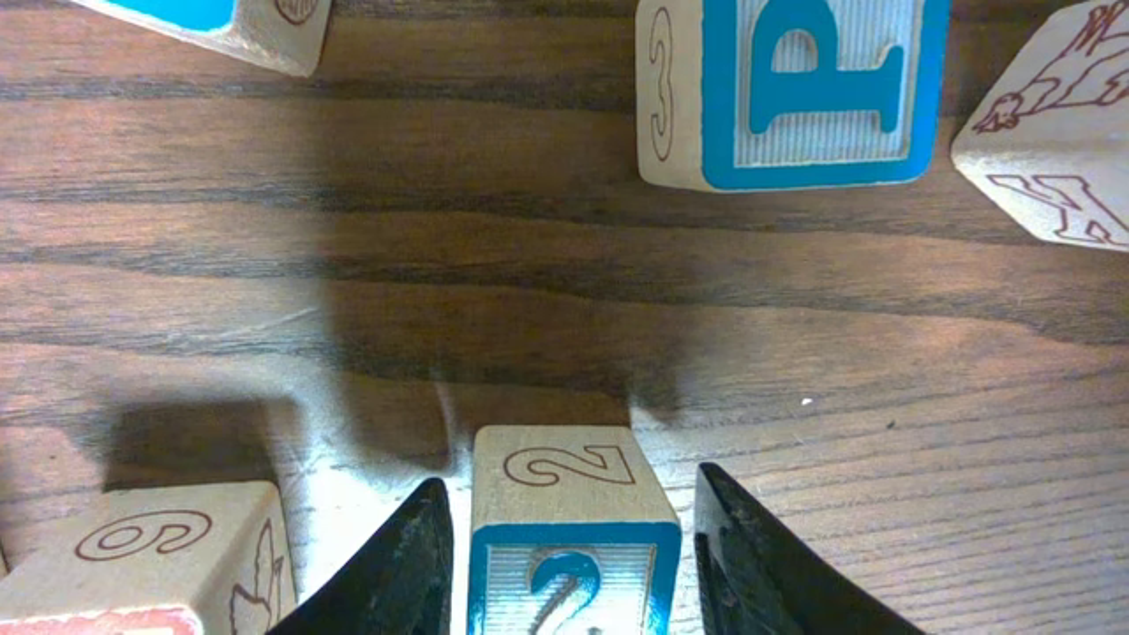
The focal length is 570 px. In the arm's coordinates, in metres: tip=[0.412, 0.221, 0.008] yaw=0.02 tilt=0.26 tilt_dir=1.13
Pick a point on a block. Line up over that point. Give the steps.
Block: at (574, 528)
Going straight down, the gripper lands at: (557, 525)
Gap right in the image ≈ 0.001 m
Gap up in the image ≈ 0.008 m
Image right, in the arm's axes = (cos(yaw), sin(yaw)) = (cos(0.02), sin(0.02)) = (1.000, 0.020)
Image up, in the arm's axes = (-sin(yaw), cos(yaw)) = (-0.020, 1.000)
Move = gap right × image right + gap up × image up = 0.001 × (1.000, 0.020) + 0.008 × (-0.020, 1.000) = (0.001, 0.008) m
Goal = tip + move = (0.412, 0.221) + (0.001, 0.008) = (0.413, 0.229) m
Distance to move = √(0.001² + 0.008²) = 0.008 m
Lined up already (within 0.02 m)? 0.008 < 0.02, so yes
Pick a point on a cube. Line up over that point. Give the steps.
Cube: at (1041, 147)
Going straight down, the gripper lands at: (557, 525)
Gap right in the image ≈ 0.072 m
Gap up in the image ≈ 0.062 m
Image right, in the arm's axes = (cos(yaw), sin(yaw)) = (cos(0.02), sin(0.02)) = (1.000, 0.020)
Image up, in the arm's axes = (-sin(yaw), cos(yaw)) = (-0.020, 1.000)
Move = gap right × image right + gap up × image up = 0.072 × (1.000, 0.020) + 0.062 × (-0.020, 1.000) = (0.071, 0.063) m
Goal = tip + move = (0.412, 0.221) + (0.071, 0.063) = (0.483, 0.284) m
Distance to move = √(0.071² + 0.063²) = 0.095 m
Lined up already (within 0.02 m)? 0.095 ≥ 0.02, so no
